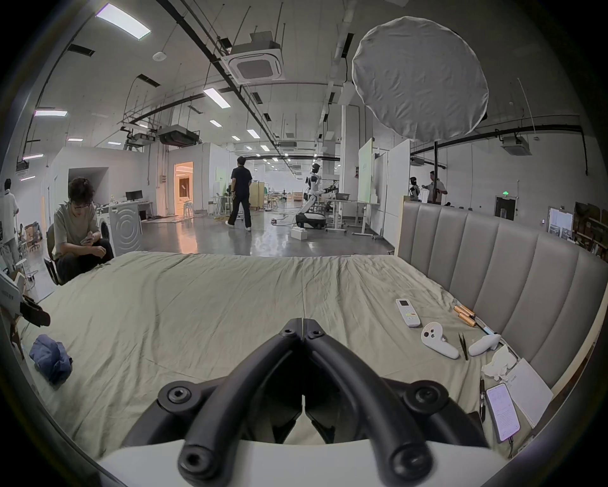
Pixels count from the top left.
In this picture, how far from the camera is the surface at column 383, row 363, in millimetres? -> 332
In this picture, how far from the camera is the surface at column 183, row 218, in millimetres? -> 5385
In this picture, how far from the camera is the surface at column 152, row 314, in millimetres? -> 417
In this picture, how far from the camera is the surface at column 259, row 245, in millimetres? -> 2960
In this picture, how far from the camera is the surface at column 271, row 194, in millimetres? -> 6754
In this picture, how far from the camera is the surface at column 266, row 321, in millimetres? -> 486
